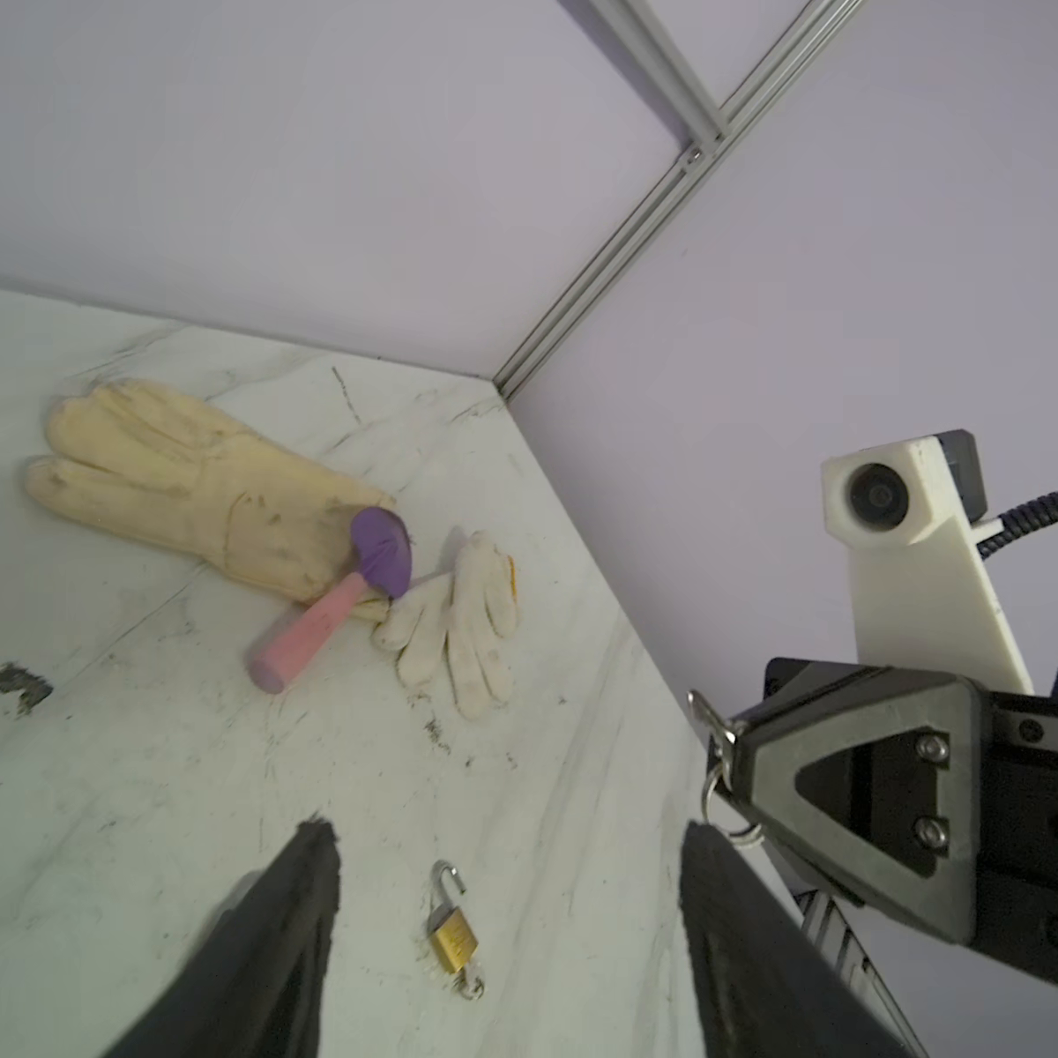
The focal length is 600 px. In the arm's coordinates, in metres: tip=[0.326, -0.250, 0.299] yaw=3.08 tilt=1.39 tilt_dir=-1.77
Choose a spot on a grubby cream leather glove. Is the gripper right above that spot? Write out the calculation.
Grubby cream leather glove: pixel (159, 468)
Spot straight below the gripper: below the image
Offset right in the image ~ -0.102 m
Offset up in the image ~ 0.295 m
Image right, in the arm's axes = (cos(yaw), sin(yaw)) = (cos(3.08), sin(3.08)) = (-0.998, 0.062)
Image up, in the arm's axes = (-sin(yaw), cos(yaw)) = (-0.062, -0.998)
Move = offset right * image right + offset up * image up = -0.102 * (-0.998, 0.062) + 0.295 * (-0.062, -0.998) = (0.084, -0.301) m
Goal = tip + move = (0.326, -0.250) + (0.084, -0.301) = (0.410, -0.551) m
Length of the move = sqrt(0.084**2 + (-0.301)**2) = 0.313 m
Lined up (within 0.02 m)? 0.313 >= 0.02, so no
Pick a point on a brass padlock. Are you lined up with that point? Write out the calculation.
Brass padlock: pixel (453, 938)
Spot straight below the gripper: below the image
Offset right in the image ~ 0.170 m
Offset up in the image ~ 0.089 m
Image right, in the arm's axes = (cos(yaw), sin(yaw)) = (cos(3.08), sin(3.08)) = (-0.998, 0.062)
Image up, in the arm's axes = (-sin(yaw), cos(yaw)) = (-0.062, -0.998)
Move = offset right * image right + offset up * image up = 0.170 * (-0.998, 0.062) + 0.089 * (-0.062, -0.998) = (-0.175, -0.078) m
Goal = tip + move = (0.326, -0.250) + (-0.175, -0.078) = (0.151, -0.328) m
Length of the move = sqrt((-0.175)**2 + (-0.078)**2) = 0.192 m
Lined up (within 0.02 m)? 0.192 >= 0.02, so no
